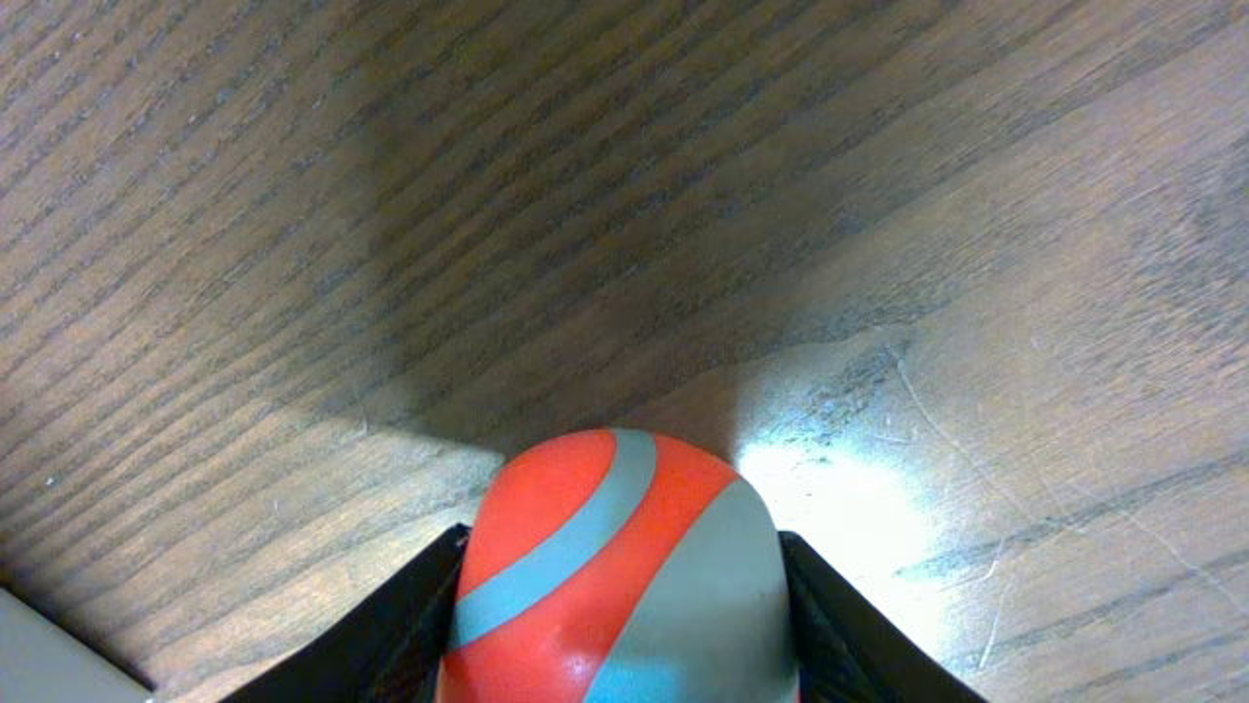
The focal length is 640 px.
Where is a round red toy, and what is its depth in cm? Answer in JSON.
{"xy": [621, 596], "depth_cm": 7.3}
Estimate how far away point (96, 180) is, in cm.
10.5
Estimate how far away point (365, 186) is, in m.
0.103
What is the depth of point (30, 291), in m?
0.112
